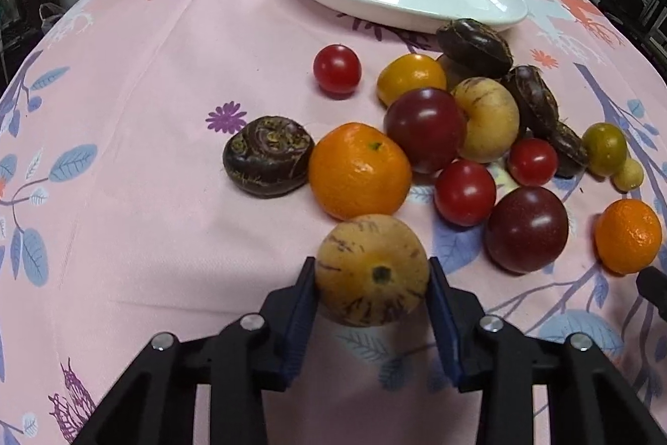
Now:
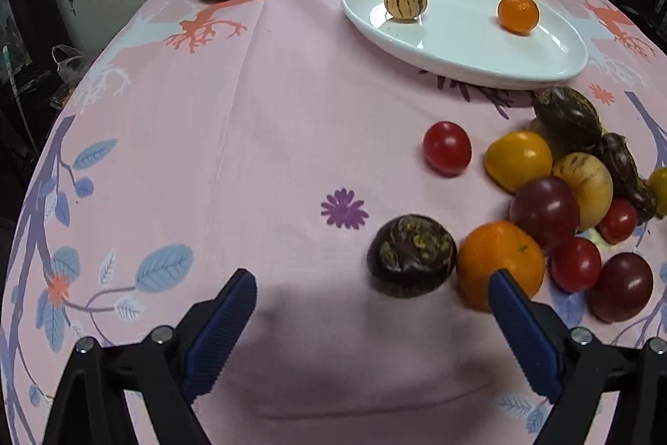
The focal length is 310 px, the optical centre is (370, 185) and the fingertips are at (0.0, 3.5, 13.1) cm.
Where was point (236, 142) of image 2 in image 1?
[158, 65]
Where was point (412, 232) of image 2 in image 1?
[268, 127]
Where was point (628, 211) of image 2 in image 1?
[546, 152]
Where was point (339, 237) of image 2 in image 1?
[214, 139]
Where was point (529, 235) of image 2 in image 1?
[394, 141]
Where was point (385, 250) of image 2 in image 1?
[237, 140]
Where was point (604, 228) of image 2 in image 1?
[514, 166]
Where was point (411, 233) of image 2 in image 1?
[267, 128]
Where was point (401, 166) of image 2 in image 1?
[293, 87]
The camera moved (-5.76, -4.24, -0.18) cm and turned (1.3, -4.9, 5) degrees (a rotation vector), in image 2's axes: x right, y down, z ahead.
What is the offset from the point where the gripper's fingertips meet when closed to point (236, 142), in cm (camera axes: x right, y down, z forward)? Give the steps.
Match in image 1: (158, 65)
Lens distortion: too large to triangulate
Estimated depth ≈ 19.3 cm
Right of the camera ≈ -9.0 cm
Down from the camera ≈ -2.9 cm
Offset = (right, down, depth) - fingertips = (-9.0, -2.9, 19.3) - (0.0, 3.5, 13.1) = (-9.0, -6.4, 6.2) cm
Between the fingers? no
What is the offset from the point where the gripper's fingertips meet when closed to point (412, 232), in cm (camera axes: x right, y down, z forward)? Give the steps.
Match in image 1: (268, 127)
Lens distortion: small
Corrected for the turn = (268, 127) rotated by (-1.3, 4.9, -5) degrees = (293, 143)
Disparity in x = 293 - 412 = -119 px
Pixels from centre = 293 - 370 = -77 px
Depth = (focal length · move right - pixels from centre · move ahead) / disparity = (310 · (-5.76) - (-77) · (-0.18)) / (-119) = (-1785.6 - 13.86) / (-119) = -1799.46 / (-119) = 15.1 cm
Right of the camera = (x - centre x) · depth / focal length = (412 - 370) · 15.1 / 310 = 2.0 cm
Down from the camera = (y - centre y) · depth / focal length = (232 - 185) · 15.1 / 310 = 2.3 cm
Offset = (right, down, depth) - fingertips = (2.0, 2.3, 15.1) - (0.0, 3.5, 13.1) = (2.0, -1.2, 2.0) cm
Between the fingers? no
